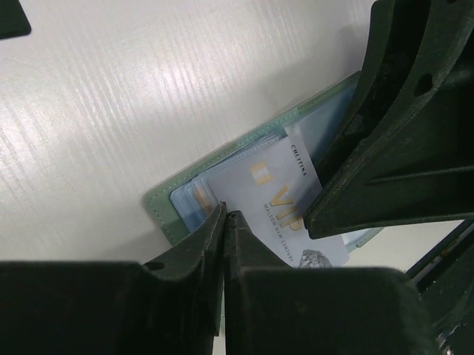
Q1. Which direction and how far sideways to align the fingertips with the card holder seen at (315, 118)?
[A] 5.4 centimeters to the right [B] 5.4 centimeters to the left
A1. [A] 5.4 centimeters to the right

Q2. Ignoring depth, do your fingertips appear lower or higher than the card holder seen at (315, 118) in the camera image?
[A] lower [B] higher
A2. [A] lower

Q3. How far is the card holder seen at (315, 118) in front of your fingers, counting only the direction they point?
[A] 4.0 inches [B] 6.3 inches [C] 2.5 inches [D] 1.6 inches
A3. [C] 2.5 inches

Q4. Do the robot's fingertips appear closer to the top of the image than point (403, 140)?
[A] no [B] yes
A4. [A] no

